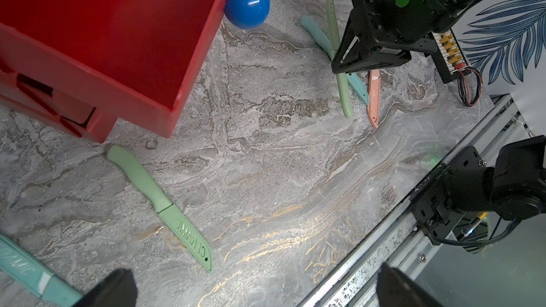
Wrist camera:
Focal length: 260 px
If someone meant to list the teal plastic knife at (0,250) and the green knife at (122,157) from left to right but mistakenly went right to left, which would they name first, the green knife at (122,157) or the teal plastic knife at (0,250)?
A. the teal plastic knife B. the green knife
B.
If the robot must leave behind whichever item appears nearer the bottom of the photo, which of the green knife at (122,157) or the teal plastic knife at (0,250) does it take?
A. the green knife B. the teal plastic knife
A.
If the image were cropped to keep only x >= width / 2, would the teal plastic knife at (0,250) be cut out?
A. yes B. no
A.
